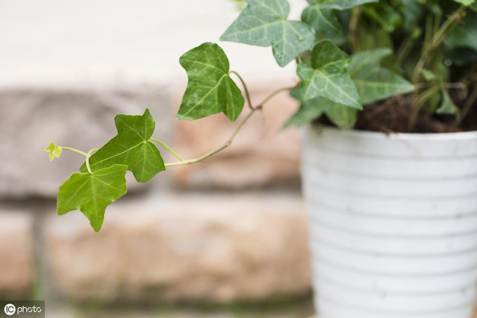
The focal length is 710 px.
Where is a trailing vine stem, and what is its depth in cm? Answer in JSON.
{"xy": [196, 159], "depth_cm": 40.2}
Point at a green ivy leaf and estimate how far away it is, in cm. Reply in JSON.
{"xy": [130, 148], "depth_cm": 37.8}
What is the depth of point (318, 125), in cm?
50.5
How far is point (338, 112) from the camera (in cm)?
46.5
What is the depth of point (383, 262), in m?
0.497
